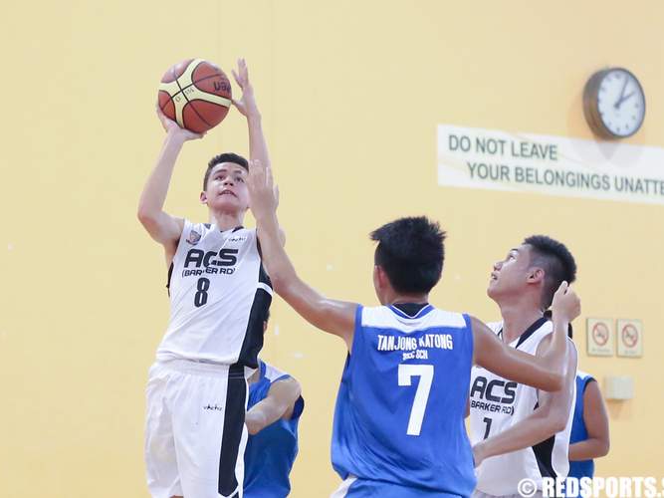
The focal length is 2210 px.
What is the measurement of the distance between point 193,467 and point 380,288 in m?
2.12

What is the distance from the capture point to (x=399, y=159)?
14.2 meters

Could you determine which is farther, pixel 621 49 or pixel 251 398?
pixel 621 49

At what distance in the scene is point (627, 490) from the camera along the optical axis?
15.1 m

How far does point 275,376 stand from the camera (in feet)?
30.9

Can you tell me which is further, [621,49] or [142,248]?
[621,49]

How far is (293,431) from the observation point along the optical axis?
30.5 feet

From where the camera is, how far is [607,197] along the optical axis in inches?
610

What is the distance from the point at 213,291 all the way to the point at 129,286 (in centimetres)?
389

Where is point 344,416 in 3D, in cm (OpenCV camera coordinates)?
(4, 48, 629)

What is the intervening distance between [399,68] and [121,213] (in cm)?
256

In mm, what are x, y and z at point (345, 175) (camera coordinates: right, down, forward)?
(87, -459, 13852)

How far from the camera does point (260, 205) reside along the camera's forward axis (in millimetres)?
6249

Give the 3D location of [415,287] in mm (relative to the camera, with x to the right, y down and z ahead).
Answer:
(241, 110, 6357)

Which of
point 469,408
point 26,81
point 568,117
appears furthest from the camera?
point 568,117

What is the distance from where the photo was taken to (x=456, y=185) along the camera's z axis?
14.6 metres

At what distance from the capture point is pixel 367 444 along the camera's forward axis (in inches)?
240

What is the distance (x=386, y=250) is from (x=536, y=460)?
1.77 metres

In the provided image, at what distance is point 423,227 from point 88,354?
6131 mm

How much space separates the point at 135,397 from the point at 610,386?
386 centimetres

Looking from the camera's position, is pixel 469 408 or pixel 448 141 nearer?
pixel 469 408

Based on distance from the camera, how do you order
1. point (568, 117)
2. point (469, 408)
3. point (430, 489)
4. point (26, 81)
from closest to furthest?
point (430, 489) < point (469, 408) < point (26, 81) < point (568, 117)

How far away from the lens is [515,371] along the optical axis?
6394mm
